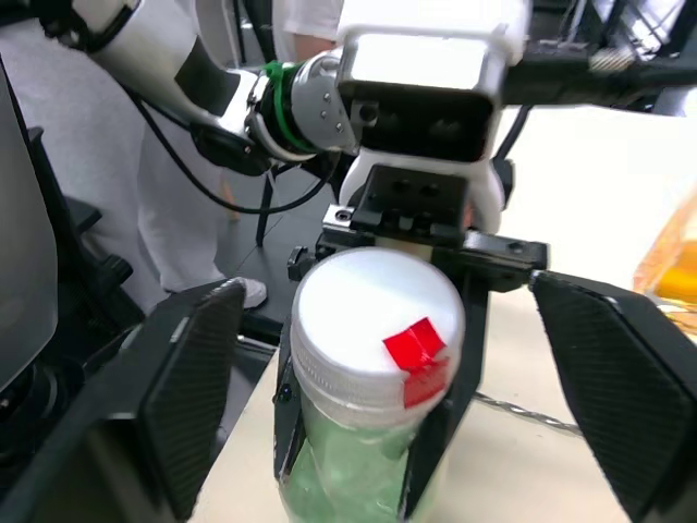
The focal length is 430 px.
Pixel column 496, row 259 has a depth from the camera of 135 millimetres.
Of pixel column 487, row 259 and pixel column 188, row 325, the camera is closer to pixel column 188, row 325.
The camera is separated from pixel column 603, row 410 by 75 millimetres.
